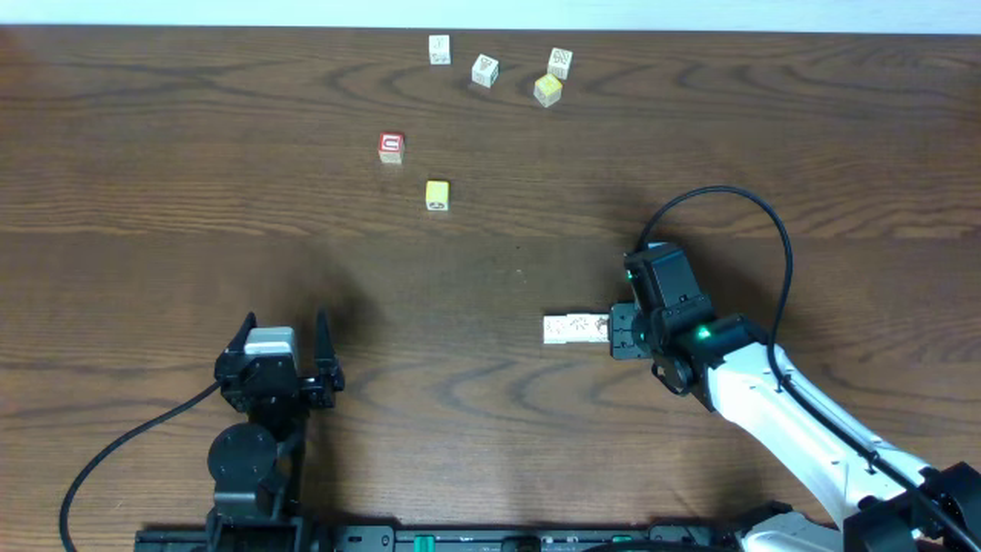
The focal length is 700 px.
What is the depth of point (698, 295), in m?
0.668
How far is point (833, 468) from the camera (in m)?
0.475
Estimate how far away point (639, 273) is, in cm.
68.7
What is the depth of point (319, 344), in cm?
72.0
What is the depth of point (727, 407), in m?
0.592
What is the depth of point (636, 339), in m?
0.777
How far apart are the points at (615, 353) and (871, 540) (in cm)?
38.8
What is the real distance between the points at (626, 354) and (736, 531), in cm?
21.2
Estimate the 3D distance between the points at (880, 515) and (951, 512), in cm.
7.3
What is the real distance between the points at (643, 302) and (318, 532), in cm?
39.9
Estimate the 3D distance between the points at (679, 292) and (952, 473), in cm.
27.3
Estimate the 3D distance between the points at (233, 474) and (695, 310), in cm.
43.9
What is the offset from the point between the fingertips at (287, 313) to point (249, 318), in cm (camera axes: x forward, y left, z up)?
-1.8, 3.6, -0.4
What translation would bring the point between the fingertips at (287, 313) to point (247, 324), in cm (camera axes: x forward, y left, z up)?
-2.5, 3.5, -1.0
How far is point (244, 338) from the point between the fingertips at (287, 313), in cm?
5.6
